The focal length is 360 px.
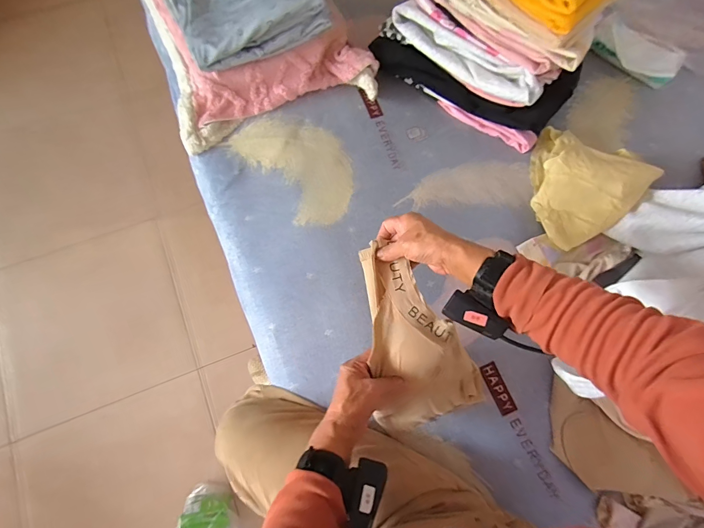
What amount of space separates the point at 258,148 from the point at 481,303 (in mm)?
490

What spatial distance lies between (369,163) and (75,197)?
1395mm

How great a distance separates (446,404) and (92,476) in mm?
1378

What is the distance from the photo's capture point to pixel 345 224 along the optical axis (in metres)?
0.624

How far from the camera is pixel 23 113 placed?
5.391 feet

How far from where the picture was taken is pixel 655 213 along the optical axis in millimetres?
565

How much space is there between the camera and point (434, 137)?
71.0cm

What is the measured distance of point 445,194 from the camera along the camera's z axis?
0.656 metres

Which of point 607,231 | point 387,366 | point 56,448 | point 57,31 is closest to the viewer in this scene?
point 387,366

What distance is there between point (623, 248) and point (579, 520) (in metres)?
0.417

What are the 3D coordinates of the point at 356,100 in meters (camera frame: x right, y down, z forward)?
(0.009, -0.321, 0.715)

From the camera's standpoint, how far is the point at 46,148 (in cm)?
155.4

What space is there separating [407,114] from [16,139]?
1.818m

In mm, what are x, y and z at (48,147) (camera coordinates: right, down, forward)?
(-1297, -497, 1555)

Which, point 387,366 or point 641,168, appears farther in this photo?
point 641,168

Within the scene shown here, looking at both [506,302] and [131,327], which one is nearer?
[506,302]

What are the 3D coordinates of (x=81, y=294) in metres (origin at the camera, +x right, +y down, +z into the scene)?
(-1.039, 0.118, 1.396)

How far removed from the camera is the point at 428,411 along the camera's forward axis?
1.781 ft

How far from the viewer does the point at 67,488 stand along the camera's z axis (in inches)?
47.81

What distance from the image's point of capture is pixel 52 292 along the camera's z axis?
1382 millimetres

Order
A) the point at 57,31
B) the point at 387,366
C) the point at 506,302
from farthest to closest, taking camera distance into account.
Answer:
the point at 57,31, the point at 387,366, the point at 506,302

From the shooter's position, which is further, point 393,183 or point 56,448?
point 56,448

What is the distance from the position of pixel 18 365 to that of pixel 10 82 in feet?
4.098
